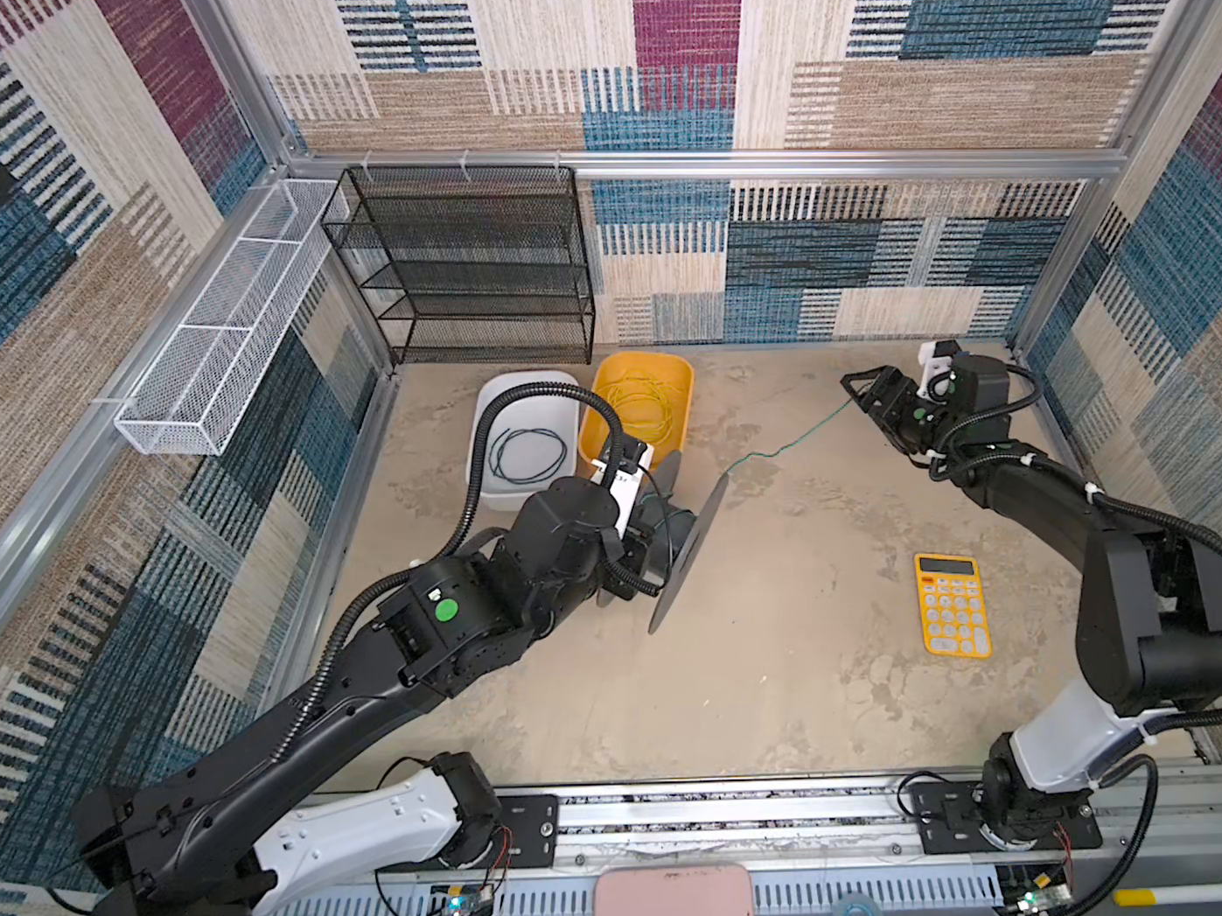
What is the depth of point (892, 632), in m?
0.89
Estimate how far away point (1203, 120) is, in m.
0.85
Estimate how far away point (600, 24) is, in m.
0.84
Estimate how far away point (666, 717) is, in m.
0.82
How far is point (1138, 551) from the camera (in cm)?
49.0
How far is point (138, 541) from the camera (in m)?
0.69
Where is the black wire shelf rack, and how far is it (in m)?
(463, 264), 1.123 m
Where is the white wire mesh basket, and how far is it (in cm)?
(192, 396), 71.6 cm
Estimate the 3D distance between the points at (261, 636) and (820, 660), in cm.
74.2
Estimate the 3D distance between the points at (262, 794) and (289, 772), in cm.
1.8
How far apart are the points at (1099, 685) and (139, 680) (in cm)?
90.4
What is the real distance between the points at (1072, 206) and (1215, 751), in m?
0.80
